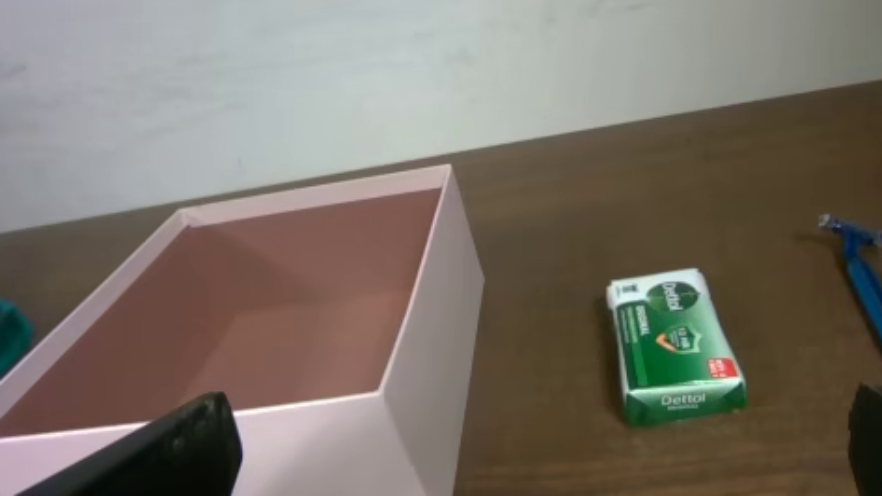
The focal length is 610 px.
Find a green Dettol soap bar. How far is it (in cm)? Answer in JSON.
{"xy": [679, 366], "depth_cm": 29.0}
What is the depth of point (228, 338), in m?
0.43
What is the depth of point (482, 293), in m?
0.41
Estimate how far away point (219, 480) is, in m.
0.09
